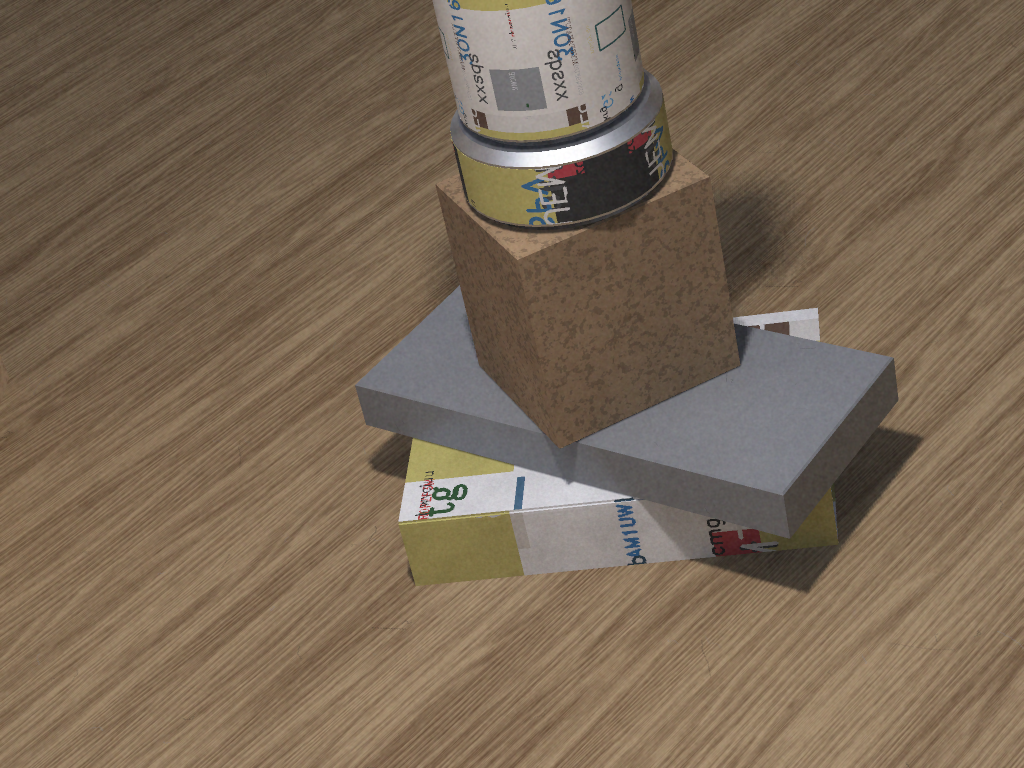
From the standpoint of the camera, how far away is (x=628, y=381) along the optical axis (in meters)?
0.920

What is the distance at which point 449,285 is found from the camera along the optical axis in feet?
3.765

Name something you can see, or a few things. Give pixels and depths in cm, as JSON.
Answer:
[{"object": "box", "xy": [597, 304], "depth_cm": 89.5}]

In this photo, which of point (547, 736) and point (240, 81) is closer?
point (547, 736)

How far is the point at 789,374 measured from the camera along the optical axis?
93.3 centimetres

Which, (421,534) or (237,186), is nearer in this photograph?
(421,534)

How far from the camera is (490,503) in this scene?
93.9 centimetres

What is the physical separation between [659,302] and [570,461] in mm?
78

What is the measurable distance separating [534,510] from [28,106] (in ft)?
2.007

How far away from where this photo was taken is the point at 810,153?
1.185 meters

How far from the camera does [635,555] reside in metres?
0.941

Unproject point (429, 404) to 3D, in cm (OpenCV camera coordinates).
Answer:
(-3.5, 0.9, 96.5)

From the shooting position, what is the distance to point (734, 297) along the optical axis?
1090 mm

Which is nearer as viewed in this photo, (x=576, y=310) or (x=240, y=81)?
(x=576, y=310)

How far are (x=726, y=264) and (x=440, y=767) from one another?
34.7 cm

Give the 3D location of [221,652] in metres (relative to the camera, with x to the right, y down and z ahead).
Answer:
(-0.122, 0.113, 0.949)

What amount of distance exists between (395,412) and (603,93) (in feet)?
0.647

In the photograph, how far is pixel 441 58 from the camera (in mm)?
1355
